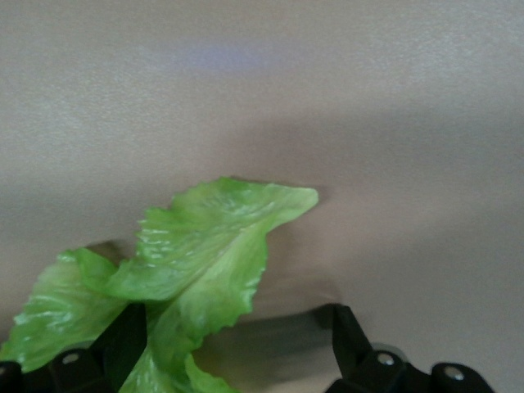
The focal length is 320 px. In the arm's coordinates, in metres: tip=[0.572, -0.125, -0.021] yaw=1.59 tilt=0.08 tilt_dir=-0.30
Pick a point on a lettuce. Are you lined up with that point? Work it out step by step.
Lettuce: pixel (197, 266)
Where the gripper would land: (243, 313)
Offset right in the picture ≈ -0.015 m
Offset up in the picture ≈ 0.038 m
Picture right, in the arm's axes = (cos(yaw), sin(yaw)) = (cos(1.59), sin(1.59)) = (-0.019, 1.000)
Picture up, in the arm's axes = (-sin(yaw), cos(yaw)) = (-1.000, -0.019)
Move = offset right × picture right + offset up × picture up = -0.015 × (-0.019, 1.000) + 0.038 × (-1.000, -0.019) = (-0.038, -0.016) m
Goal = tip + move = (0.572, -0.125) + (-0.038, -0.016) = (0.534, -0.141) m
Distance to move = √((-0.038)² + (-0.016)²) = 0.041 m
Lined up (within 0.02 m)? 0.041 ≥ 0.02, so no
